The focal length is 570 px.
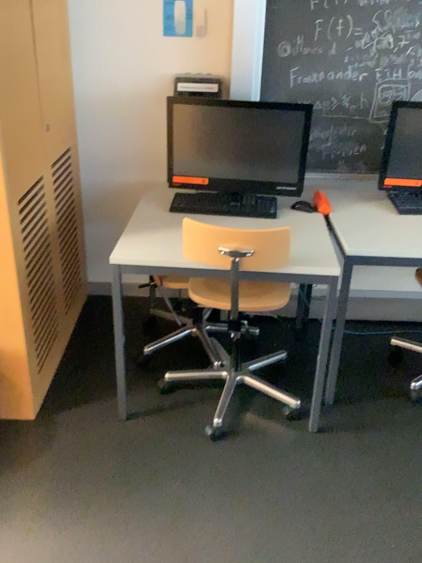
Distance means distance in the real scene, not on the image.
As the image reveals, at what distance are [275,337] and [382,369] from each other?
1.75 feet

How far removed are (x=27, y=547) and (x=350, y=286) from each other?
2132 millimetres

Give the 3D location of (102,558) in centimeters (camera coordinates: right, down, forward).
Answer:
(-33, 84, 176)

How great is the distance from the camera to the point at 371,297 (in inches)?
125

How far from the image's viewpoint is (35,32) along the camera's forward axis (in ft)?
6.92

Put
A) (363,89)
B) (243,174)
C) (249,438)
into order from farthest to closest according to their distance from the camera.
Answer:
(363,89) > (243,174) > (249,438)

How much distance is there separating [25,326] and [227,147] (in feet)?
3.54

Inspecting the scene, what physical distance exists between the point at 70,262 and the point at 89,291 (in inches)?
21.0

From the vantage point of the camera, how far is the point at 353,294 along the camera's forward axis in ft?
10.5

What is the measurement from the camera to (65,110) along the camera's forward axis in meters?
2.49

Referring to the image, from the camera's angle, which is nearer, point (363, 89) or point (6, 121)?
point (6, 121)

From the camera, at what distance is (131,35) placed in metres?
2.61

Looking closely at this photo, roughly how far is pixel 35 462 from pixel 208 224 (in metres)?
1.06

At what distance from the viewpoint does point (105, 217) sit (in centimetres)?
304

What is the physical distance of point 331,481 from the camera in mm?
2061

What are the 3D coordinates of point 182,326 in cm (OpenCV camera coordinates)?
(-15, 23, 292)

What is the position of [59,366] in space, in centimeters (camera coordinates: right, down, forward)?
(-69, 38, 259)

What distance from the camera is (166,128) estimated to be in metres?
2.36

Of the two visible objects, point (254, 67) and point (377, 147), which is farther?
point (377, 147)

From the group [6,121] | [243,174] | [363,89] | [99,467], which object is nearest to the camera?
[6,121]

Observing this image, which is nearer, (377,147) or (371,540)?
(371,540)

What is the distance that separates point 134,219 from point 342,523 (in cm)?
132

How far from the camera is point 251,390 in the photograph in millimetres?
2388
